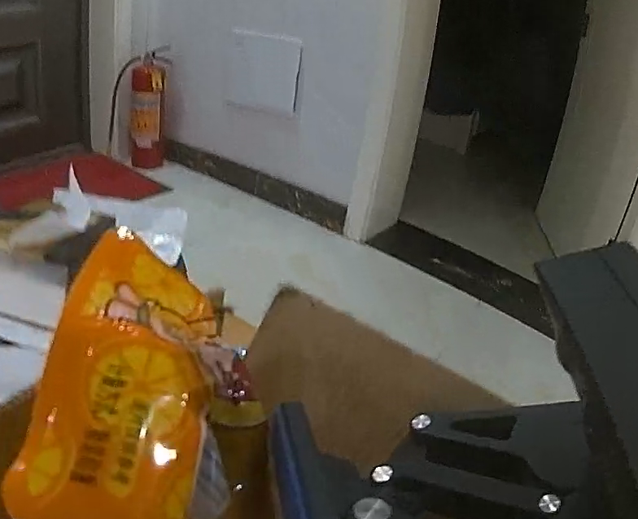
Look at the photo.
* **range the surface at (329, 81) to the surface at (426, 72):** 38 centimetres
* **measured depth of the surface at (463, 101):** 291 centimetres
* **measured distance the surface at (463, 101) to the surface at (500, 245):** 137 centimetres
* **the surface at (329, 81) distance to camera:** 157 centimetres
